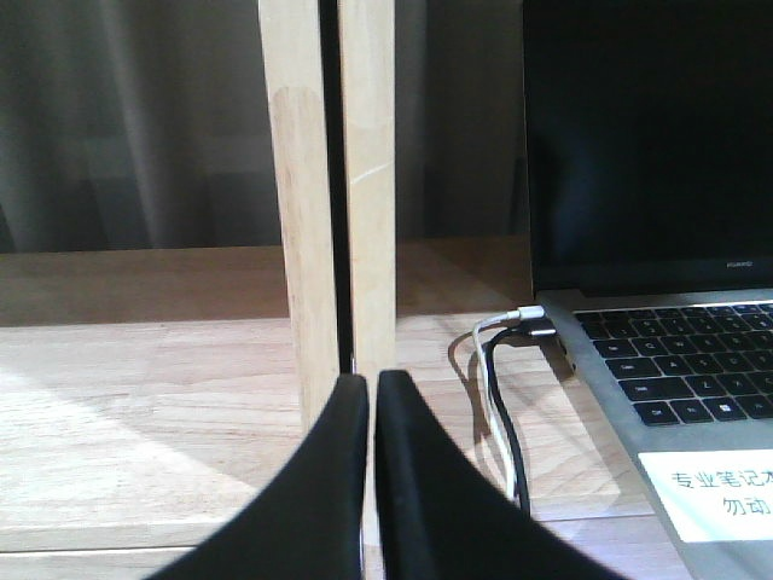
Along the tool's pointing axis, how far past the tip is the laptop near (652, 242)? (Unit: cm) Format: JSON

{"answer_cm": 31.5}

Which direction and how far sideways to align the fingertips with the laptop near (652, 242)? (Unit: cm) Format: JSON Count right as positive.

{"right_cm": 21.1}

